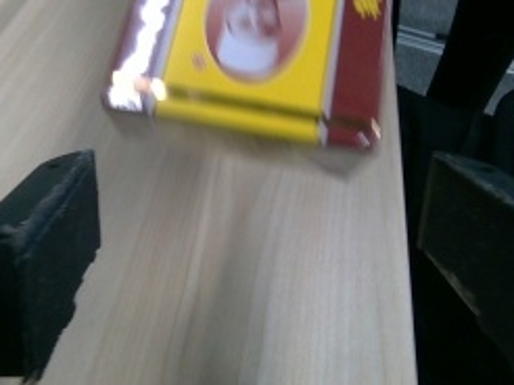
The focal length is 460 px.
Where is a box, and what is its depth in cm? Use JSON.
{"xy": [249, 51], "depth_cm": 10.8}
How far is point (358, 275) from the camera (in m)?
0.176
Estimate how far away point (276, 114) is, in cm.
10.4
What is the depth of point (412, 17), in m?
1.353
